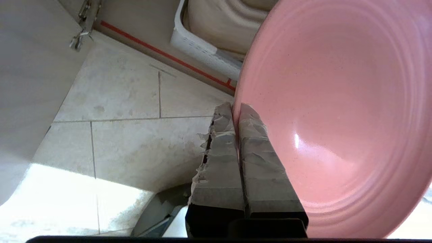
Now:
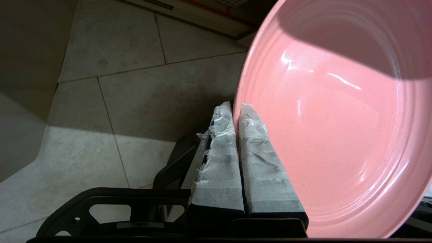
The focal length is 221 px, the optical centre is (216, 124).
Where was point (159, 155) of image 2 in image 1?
[136, 203]
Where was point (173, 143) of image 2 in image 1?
[152, 192]
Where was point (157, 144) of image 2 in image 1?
[136, 192]
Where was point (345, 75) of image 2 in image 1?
out of view
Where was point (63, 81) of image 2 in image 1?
[56, 121]
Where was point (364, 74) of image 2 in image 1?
out of view
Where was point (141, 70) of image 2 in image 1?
[135, 120]
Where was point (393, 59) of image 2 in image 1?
out of view
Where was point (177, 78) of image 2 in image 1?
[168, 132]
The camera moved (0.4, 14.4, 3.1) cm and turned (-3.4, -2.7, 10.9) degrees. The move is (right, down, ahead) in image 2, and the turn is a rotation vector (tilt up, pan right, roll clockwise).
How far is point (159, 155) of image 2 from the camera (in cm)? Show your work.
Match in image 1: (136, 203)
Lens distortion: small
Corrected for the turn = (136, 203) rotated by (3.4, 2.7, -10.9) degrees = (164, 200)
Shift in y = 200 − 155 = 45 px
Pixels from centre = 200 − 124 = 76 px
Depth = (focal length × move down − pixels from centre × move ahead) ÷ shift = (221 × 14.4 − 76 × 3.1) ÷ 45 = (3182.4 − 235.6) ÷ 45 = 2946.8 ÷ 45 = 65.5 cm
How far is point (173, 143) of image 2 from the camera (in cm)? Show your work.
Match in image 1: (152, 192)
Lens distortion: small
Corrected for the turn = (152, 192) rotated by (3.4, 2.7, -10.9) degrees = (176, 187)
Shift in y = 187 − 143 = 44 px
Pixels from centre = 187 − 124 = 63 px
Depth = (focal length × move down − pixels from centre × move ahead) ÷ shift = (221 × 14.4 − 63 × 3.1) ÷ 44 = (3182.4 − 195.3) ÷ 44 = 2987.1 ÷ 44 = 67.9 cm
